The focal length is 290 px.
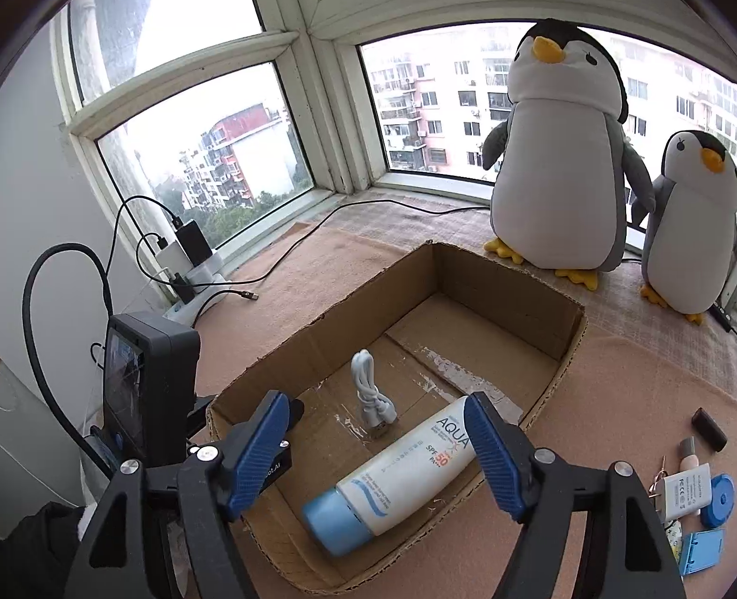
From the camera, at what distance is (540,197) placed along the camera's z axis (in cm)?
26.1

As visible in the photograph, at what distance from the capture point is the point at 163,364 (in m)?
0.10

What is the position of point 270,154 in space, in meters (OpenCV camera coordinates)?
(-0.194, -0.289, 0.512)

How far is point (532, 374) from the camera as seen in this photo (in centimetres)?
21.5

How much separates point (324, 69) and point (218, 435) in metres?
0.58

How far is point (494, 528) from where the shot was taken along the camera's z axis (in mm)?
140

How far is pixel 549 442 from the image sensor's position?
0.17 metres

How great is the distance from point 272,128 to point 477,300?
0.50m

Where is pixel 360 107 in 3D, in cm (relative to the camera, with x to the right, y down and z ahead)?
(-1.8, -37.1, 48.2)

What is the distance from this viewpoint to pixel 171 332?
0.381 feet

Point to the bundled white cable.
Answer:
[372, 397]

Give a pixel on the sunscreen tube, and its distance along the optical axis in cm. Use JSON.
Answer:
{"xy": [403, 478], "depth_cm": 15.5}

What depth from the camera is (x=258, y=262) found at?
47.3 centimetres

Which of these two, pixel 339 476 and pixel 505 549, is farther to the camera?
pixel 339 476

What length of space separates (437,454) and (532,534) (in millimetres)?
135

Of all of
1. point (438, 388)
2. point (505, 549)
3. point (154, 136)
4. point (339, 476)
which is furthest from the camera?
point (154, 136)

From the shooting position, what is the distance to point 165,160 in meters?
0.38

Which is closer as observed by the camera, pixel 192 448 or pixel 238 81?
pixel 192 448

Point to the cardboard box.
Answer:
(572,342)

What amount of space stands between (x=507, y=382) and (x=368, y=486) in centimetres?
13.9
